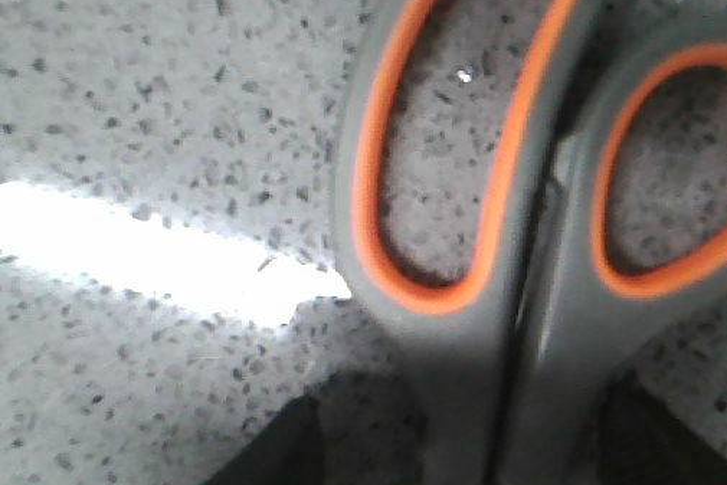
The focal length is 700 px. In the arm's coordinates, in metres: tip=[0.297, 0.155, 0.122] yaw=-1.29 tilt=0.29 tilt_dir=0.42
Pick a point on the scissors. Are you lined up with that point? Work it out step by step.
Scissors: at (510, 360)
Where the gripper would land: (470, 442)
Offset right in the picture ~ 0.007 m
Offset up in the picture ~ 0.013 m
Picture right, in the arm's axes = (cos(yaw), sin(yaw)) = (cos(-1.29), sin(-1.29)) = (0.277, -0.961)
Picture up, in the arm's axes = (-sin(yaw), cos(yaw)) = (0.961, 0.277)
Move = offset right * picture right + offset up * picture up = 0.007 * (0.277, -0.961) + 0.013 * (0.961, 0.277) = (0.014, -0.003) m
Target = tip + move = (0.297, 0.155) + (0.014, -0.003) = (0.311, 0.152) m
Distance to move = sqrt(0.014**2 + (-0.003)**2) = 0.014 m
Lined up (within 0.02 m)? 0.014 < 0.02, so yes
